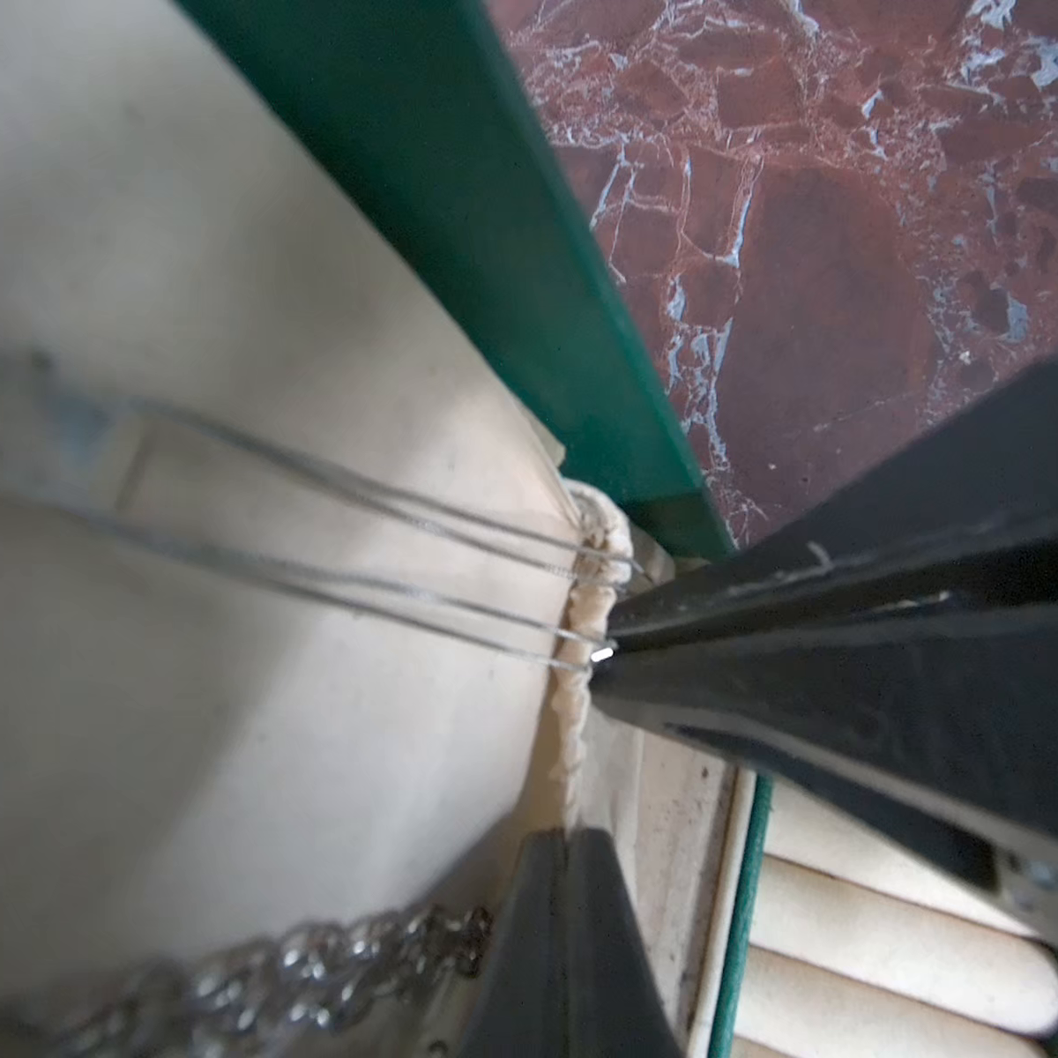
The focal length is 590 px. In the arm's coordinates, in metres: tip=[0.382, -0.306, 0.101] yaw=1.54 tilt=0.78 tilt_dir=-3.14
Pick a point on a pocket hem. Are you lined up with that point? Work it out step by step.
Pocket hem: at (583, 725)
Going straight down, the gripper lands at: (575, 799)
Gap right in the image ≈ 0.002 m
Gap up in the image ≈ 0.020 m
Image right, in the arm's axes = (cos(yaw), sin(yaw)) = (cos(1.54), sin(1.54)) = (0.031, 1.000)
Image up, in the arm's axes = (-sin(yaw), cos(yaw)) = (-1.000, 0.031)
Move = gap right * image right + gap up * image up = 0.002 * (0.031, 1.000) + 0.020 * (-1.000, 0.031) = (-0.020, 0.003) m
Goal = tip + move = (0.382, -0.306) + (-0.020, 0.003) = (0.362, -0.303) m
Distance to move = sqrt((-0.020)^2 + 0.003^2) = 0.02022 m
Lined up (within 0.02 m)? 0.02022 >= 0.02, so no
